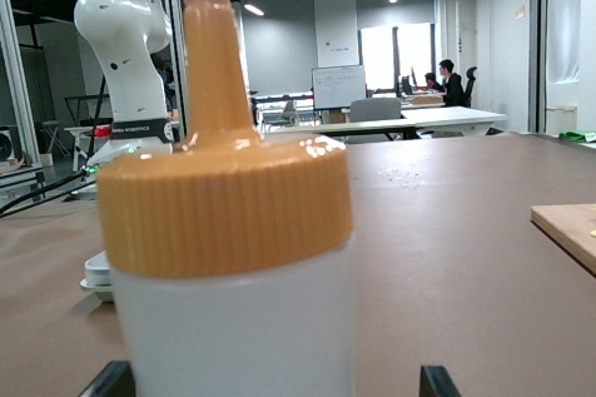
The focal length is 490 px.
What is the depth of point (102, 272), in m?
0.426
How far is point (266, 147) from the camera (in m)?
0.087
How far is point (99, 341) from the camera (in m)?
0.370
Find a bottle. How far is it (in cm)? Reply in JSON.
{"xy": [228, 229], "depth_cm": 8.1}
